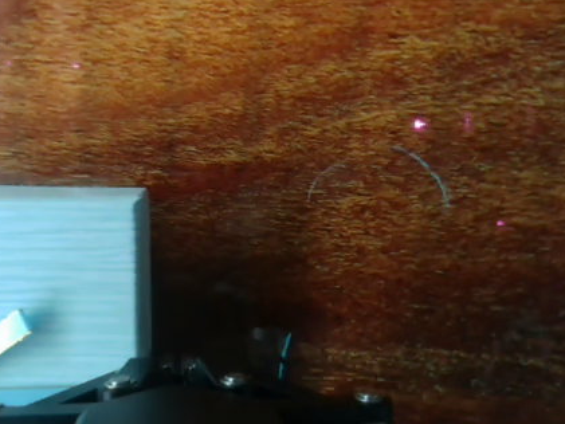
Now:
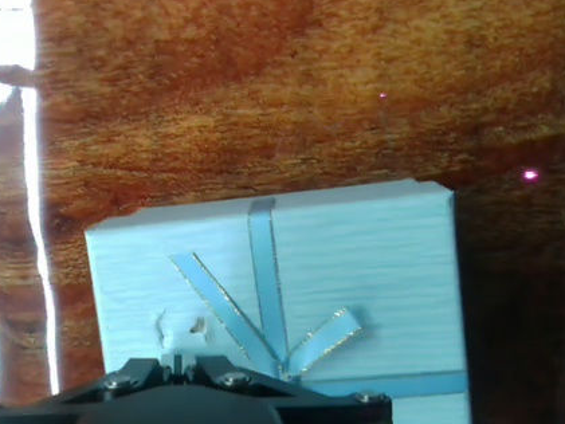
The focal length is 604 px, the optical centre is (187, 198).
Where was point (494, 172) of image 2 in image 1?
[184, 192]
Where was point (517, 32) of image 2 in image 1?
[214, 49]
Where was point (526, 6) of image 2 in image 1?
[224, 21]
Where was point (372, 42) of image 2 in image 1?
[80, 40]
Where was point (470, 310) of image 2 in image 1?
[152, 330]
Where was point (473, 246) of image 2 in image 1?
[159, 264]
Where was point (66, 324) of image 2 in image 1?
out of view
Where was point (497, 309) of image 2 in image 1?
[176, 332]
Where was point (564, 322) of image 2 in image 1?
[237, 357]
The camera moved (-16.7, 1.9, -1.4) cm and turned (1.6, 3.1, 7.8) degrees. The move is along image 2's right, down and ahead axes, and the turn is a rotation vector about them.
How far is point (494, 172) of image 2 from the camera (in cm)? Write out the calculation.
In image 1: (184, 192)
Lens distortion: small
Corrected for the turn = (184, 192) rotated by (-1.6, -3.1, -7.8) degrees = (152, 212)
Parallax in x = 152 - 494 = -342 px
Pixels from centre = 152 - 187 = -35 px
Depth = (focal length * move right - pixels from centre * move ahead) / parallax = (604 * (-16.7) - (-35) * (-1.4)) / (-342) = (-10086.8 - 49) / (-342) = -10135.8 / (-342) = 29.6 cm
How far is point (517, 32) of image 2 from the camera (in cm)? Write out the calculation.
In image 1: (214, 49)
Lens distortion: small
Corrected for the turn = (214, 49) rotated by (-1.6, -3.1, -7.8) degrees = (162, 67)
Parallax in x = 162 - 517 = -355 px
Pixels from centre = 162 - 187 = -25 px
Depth = (focal length * move right - pixels from centre * move ahead) / parallax = (604 * (-16.7) - (-25) * (-1.4)) / (-355) = (-10086.8 - 35) / (-355) = -10121.8 / (-355) = 28.5 cm
